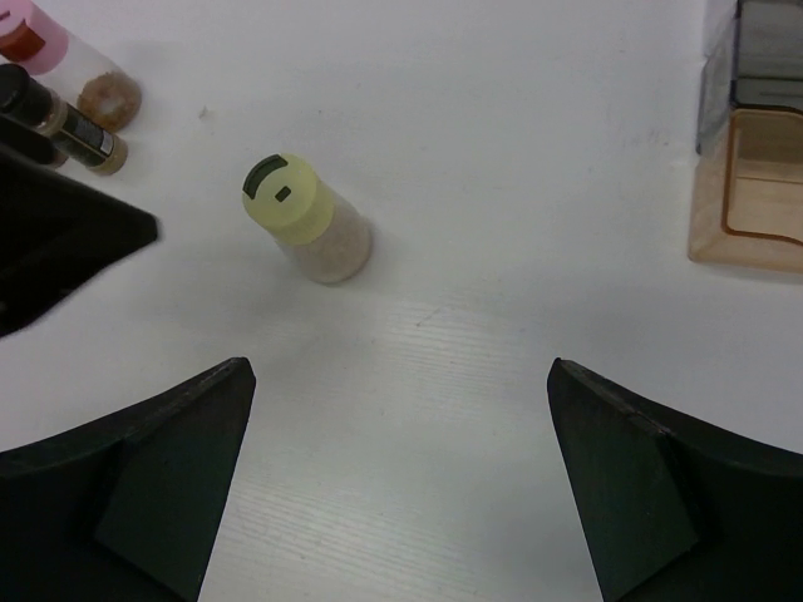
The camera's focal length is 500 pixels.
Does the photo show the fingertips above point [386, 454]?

Yes.

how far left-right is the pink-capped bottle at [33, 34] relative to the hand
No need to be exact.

27 cm to the left, more or less.

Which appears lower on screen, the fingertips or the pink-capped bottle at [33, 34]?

In the frame, the fingertips appear lower than the pink-capped bottle at [33, 34].

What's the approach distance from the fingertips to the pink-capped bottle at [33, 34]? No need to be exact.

30 cm in the pointing direction.

